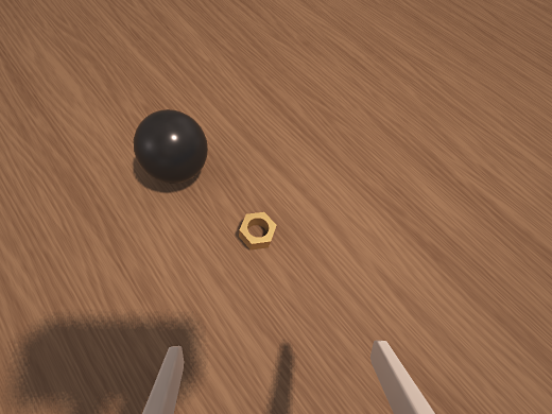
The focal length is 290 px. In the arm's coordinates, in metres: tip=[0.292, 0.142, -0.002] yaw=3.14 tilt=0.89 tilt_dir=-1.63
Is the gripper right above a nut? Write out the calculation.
Nut: at (260, 222)
Spot straight below the gripper: (259, 356)
Error right in the picture ≈ 0.003 m
Error up in the picture ≈ 0.074 m
Picture right, in the arm's axes = (cos(yaw), sin(yaw)) = (cos(3.14), sin(3.14)) = (-1.000, 0.002)
Picture up, in the arm's axes = (-sin(yaw), cos(yaw)) = (-0.002, -1.000)
Move = error right * picture right + error up * picture up = 0.003 * (-1.000, 0.002) + 0.074 * (-0.002, -1.000) = (-0.003, -0.074) m
Goal = tip + move = (0.292, 0.142) + (-0.003, -0.074) = (0.289, 0.068) m
Length of the move = sqrt((-0.003)^2 + (-0.074)^2) = 0.074 m
Lined up (within 0.02 m)? 0.074 >= 0.02, so no
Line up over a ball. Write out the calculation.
Ball: at (170, 147)
Spot straight below the gripper: (259, 356)
Error right in the picture ≈ -0.048 m
Error up in the picture ≈ 0.103 m
Picture right, in the arm's axes = (cos(yaw), sin(yaw)) = (cos(3.14), sin(3.14)) = (-1.000, 0.002)
Picture up, in the arm's axes = (-sin(yaw), cos(yaw)) = (-0.002, -1.000)
Move = error right * picture right + error up * picture up = -0.048 * (-1.000, 0.002) + 0.103 * (-0.002, -1.000) = (0.048, -0.103) m
Goal = tip + move = (0.292, 0.142) + (0.048, -0.103) = (0.340, 0.039) m
Length of the move = sqrt(0.048^2 + (-0.103)^2) = 0.114 m
Lined up before moving (within 0.02 m)? 0.114 >= 0.02, so no
